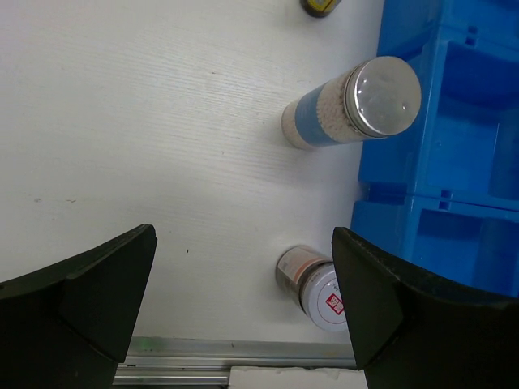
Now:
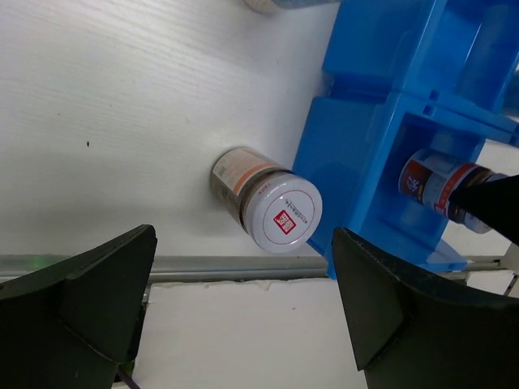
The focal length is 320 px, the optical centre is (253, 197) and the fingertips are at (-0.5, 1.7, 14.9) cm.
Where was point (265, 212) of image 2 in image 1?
[317, 296]
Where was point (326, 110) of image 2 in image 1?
[365, 211]
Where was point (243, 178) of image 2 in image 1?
[300, 270]
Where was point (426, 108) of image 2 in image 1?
[441, 204]
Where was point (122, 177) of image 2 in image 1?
[210, 274]
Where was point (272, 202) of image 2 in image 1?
[323, 287]
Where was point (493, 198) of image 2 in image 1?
out of view
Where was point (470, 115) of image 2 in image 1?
[491, 205]
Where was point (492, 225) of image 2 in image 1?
out of view
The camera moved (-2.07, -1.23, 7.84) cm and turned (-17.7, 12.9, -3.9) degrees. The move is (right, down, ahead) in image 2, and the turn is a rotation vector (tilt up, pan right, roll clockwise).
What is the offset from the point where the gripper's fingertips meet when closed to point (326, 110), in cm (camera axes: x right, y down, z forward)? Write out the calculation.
In image 1: (365, 211)
Lens distortion: small
With the camera's turn undone = (365, 211) rotated by (17.7, -12.9, 3.9) degrees = (293, 117)
Disparity in x = 293 − 326 = -33 px
Pixels from centre = 293 − 253 = 40 px
Depth = (focal length × move right − pixels from centre × move ahead) ÷ disparity = (320 × (-2.07) − 40 × 7.84) ÷ (-33) = (-662.4 − 313.6) ÷ (-33) = -976 ÷ (-33) = 29.6 cm
Right of the camera = (x − centre x) × depth ÷ focal length = (326 − 253) × 29.6 ÷ 320 = 6.8 cm
Down from the camera = (y − centre y) × depth ÷ focal length = (110 − 197) × 29.6 ÷ 320 = -8.0 cm
Offset = (right, down, depth) − fingertips = (6.8, -8.0, 29.6) − (-0.5, 1.7, 14.9) = (7.3, -9.7, 14.7) cm
Between the fingers? no
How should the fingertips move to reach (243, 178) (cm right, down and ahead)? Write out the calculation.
In image 1: (300, 270)
Lens distortion: small
With the camera's turn undone = (300, 270) rotated by (17.7, -12.9, 3.9) degrees = (225, 170)
Disparity in x = 225 − 243 = -18 px
Pixels from centre = 225 − 253 = -28 px
Depth = (focal length × move right − pixels from centre × move ahead) ÷ disparity = (320 × (-2.07) − (-28) × 7.84) ÷ (-18) = (-662.4 − (-219.52)) ÷ (-18) = -442.88 ÷ (-18) = 24.6 cm
Right of the camera = (x − centre x) × depth ÷ focal length = (243 − 253) × 24.6 ÷ 320 = -0.8 cm
Down from the camera = (y − centre y) × depth ÷ focal length = (178 − 197) × 24.6 ÷ 320 = -1.5 cm
Offset = (right, down, depth) − fingertips = (-0.8, -1.5, 24.6) − (-0.5, 1.7, 14.9) = (-0.3, -3.2, 9.7) cm
Between the fingers? no
